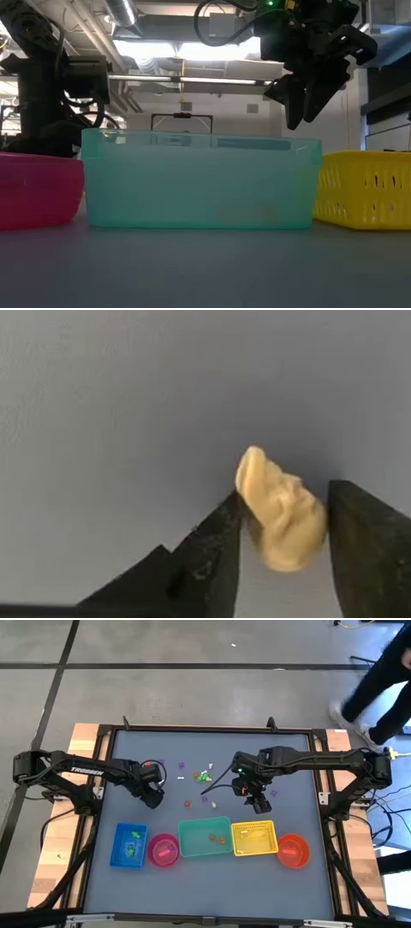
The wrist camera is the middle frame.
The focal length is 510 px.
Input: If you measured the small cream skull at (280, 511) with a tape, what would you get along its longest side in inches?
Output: 1.0 in
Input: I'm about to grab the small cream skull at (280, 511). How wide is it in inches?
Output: 0.5 in
